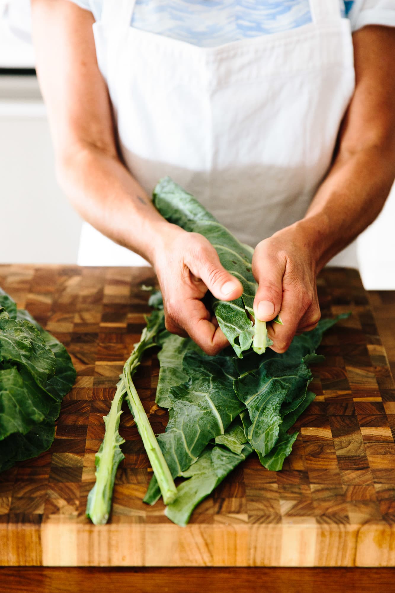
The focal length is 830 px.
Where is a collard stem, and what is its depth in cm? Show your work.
Location: (150, 440)
Edge pixels: (124, 366), (171, 501)
Apparent size = sqrt((171 - 124)^2 + (501 - 366)^2) = 143 px
Real size: about 14.4 cm
Distance from the camera = focal length * real size / apparent size = 830 * 14.4 / 143 = 83.6 cm
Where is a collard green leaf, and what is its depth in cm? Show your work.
Location: (226, 253)
Edge pixels: (168, 177), (267, 344)
Apparent size = sqrt((267 - 168)^2 + (344 - 177)^2) = 194 px
Real size: about 22.8 cm
Distance from the camera = focal length * real size / apparent size = 830 * 22.8 / 194 = 97.5 cm
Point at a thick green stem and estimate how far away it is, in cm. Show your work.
Location: (114, 438)
Edge pixels: (105, 522), (153, 312)
Apparent size = sqrt((153 - 105)^2 + (522 - 312)^2) = 215 px
Real size: about 21.7 cm
Distance from the camera = focal length * real size / apparent size = 830 * 21.7 / 215 = 83.8 cm
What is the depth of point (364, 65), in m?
1.09
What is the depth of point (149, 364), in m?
0.97
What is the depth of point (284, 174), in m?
1.13
